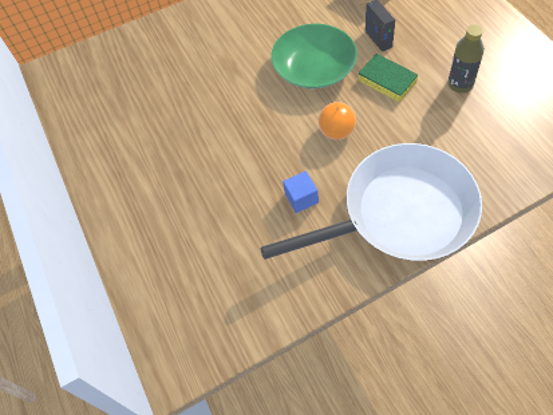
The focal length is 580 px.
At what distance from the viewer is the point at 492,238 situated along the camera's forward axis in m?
1.968

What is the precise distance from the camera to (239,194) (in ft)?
3.662

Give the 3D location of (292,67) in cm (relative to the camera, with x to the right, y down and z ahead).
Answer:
(3.5, -30.6, 125.5)

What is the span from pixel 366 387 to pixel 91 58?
3.953ft

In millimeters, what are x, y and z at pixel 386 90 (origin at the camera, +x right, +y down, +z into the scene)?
(228, -243, 1185)

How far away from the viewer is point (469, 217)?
3.361 ft

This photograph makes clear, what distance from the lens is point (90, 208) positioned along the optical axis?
1132mm

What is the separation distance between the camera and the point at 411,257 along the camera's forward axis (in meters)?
0.986

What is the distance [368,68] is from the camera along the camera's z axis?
1.205 metres

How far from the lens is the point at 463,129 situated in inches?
44.94

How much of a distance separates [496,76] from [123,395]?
0.936 metres

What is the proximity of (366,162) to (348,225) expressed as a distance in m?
0.139

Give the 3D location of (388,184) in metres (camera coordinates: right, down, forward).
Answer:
(0.213, -0.045, 1.092)

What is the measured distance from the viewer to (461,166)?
105.2 cm

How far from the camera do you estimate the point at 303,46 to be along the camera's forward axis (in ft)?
4.183
